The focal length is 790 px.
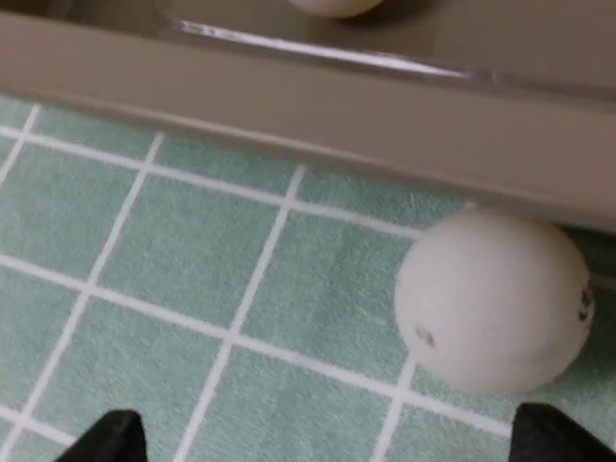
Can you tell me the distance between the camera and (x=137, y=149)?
0.779ft

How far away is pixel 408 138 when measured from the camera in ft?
0.353

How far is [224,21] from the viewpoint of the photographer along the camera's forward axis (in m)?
0.241

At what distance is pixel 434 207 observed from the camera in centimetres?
20.0

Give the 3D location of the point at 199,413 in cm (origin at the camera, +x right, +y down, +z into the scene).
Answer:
(-2.7, 4.6, 19.9)

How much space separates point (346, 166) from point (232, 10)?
14.6 cm

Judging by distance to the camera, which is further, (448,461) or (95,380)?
(95,380)

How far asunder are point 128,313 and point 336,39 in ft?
0.315

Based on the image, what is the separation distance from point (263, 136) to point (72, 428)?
12.6cm

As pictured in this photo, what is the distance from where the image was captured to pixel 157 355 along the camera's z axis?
0.684 feet

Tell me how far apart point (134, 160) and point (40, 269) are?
42mm

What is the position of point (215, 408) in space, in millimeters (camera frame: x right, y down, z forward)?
(-23, 45, 197)

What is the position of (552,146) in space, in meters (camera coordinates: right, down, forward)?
(0.031, -0.011, 0.101)

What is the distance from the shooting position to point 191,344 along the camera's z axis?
0.679 feet

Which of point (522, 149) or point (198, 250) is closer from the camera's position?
point (522, 149)

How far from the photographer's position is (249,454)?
19.0cm

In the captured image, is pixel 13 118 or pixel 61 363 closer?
pixel 61 363

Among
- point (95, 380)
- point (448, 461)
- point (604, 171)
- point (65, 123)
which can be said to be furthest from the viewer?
point (65, 123)

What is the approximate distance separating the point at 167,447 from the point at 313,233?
0.066m

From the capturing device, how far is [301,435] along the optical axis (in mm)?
188

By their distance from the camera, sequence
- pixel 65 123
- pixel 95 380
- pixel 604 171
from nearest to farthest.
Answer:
pixel 604 171, pixel 95 380, pixel 65 123

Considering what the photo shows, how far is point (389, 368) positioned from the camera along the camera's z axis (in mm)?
188

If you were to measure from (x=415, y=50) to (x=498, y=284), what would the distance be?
0.291ft
